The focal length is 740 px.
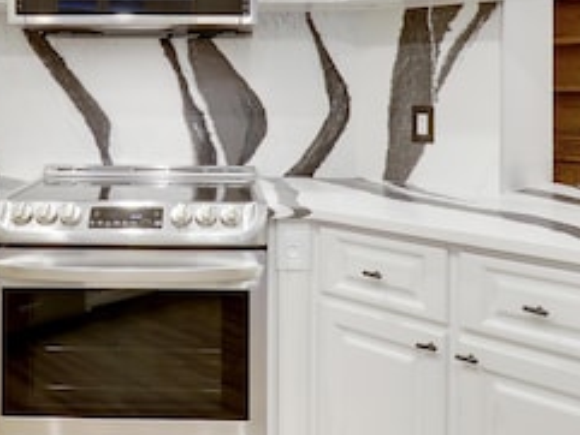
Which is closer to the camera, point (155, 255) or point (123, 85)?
point (155, 255)

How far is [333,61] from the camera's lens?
269 centimetres

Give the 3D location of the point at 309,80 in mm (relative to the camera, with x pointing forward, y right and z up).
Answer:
(2693, 64, 504)

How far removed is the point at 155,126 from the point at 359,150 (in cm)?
75

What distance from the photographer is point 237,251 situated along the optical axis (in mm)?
2032

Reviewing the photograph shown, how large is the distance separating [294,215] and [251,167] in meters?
0.66

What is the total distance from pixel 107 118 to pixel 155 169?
29 centimetres

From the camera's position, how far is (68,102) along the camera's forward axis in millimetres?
2616

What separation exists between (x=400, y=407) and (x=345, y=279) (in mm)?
334

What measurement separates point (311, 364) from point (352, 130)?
93cm

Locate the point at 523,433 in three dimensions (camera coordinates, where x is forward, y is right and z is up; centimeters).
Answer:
(181, 50, -46)

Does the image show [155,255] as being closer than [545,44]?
Yes

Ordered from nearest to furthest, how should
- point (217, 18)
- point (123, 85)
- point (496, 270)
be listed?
point (496, 270), point (217, 18), point (123, 85)

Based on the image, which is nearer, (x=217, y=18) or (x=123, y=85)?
(x=217, y=18)

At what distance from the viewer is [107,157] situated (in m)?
2.65

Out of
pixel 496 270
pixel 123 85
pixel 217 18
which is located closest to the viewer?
pixel 496 270

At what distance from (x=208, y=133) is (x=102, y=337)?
3.05 ft

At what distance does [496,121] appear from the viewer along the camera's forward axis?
2347 millimetres

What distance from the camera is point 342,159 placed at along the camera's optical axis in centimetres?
274

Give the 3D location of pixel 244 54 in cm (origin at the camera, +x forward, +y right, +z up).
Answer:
(266, -17, 60)

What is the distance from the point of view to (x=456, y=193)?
239cm

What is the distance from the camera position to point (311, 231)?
2.10 metres

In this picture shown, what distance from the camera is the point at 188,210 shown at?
2.01 m
